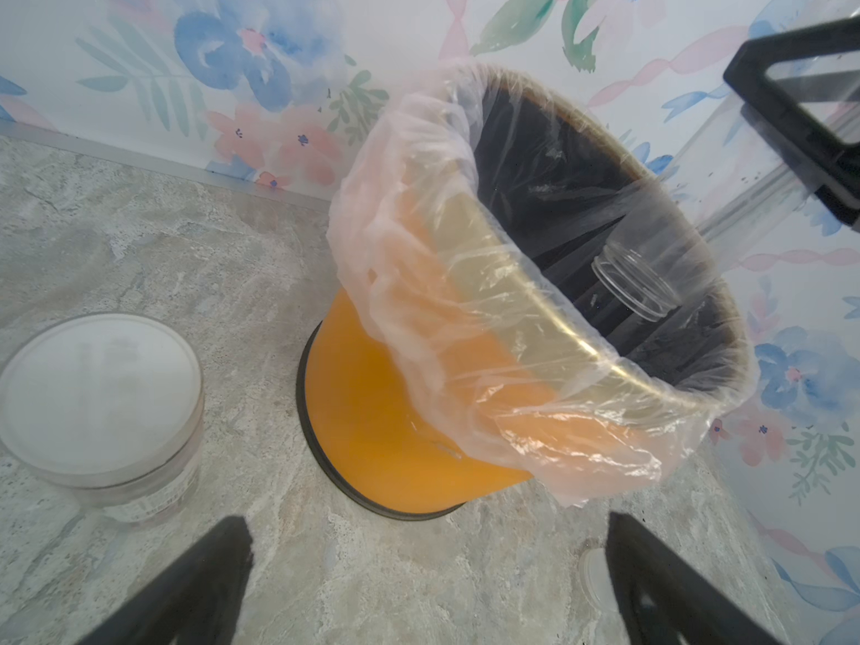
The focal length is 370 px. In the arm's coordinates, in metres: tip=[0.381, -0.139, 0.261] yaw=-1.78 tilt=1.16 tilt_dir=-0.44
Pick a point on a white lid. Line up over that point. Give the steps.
White lid: at (98, 395)
Going straight down, the gripper lands at: (275, 584)
Gap right in the picture ≈ -0.102 m
Gap up in the picture ≈ 0.048 m
Picture right, in the arm's axes = (cos(yaw), sin(yaw)) = (cos(-1.78), sin(-1.78)) = (-0.208, -0.978)
Picture up, in the arm's axes = (-sin(yaw), cos(yaw)) = (0.978, -0.208)
Move = gap right * picture right + gap up * picture up = -0.102 * (-0.208, -0.978) + 0.048 * (0.978, -0.208) = (0.068, 0.090) m
Goal = tip + move = (0.381, -0.139) + (0.068, 0.090) = (0.449, -0.049) m
Length of the move = sqrt(0.068^2 + 0.090^2) = 0.113 m
Lined up already (within 0.02 m)? 0.113 >= 0.02, so no
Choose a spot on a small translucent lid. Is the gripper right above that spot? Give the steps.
Small translucent lid: at (593, 576)
Going straight down, the gripper lands at: (275, 584)
Gap right in the picture ≈ 0.328 m
Gap up in the picture ≈ 0.012 m
Picture right, in the arm's axes = (cos(yaw), sin(yaw)) = (cos(-1.78), sin(-1.78)) = (-0.208, -0.978)
Picture up, in the arm's axes = (-sin(yaw), cos(yaw)) = (0.978, -0.208)
Move = gap right * picture right + gap up * picture up = 0.328 * (-0.208, -0.978) + 0.012 * (0.978, -0.208) = (-0.056, -0.323) m
Goal = tip + move = (0.381, -0.139) + (-0.056, -0.323) = (0.325, -0.462) m
Length of the move = sqrt((-0.056)^2 + (-0.323)^2) = 0.328 m
Lined up (within 0.02 m)? 0.328 >= 0.02, so no
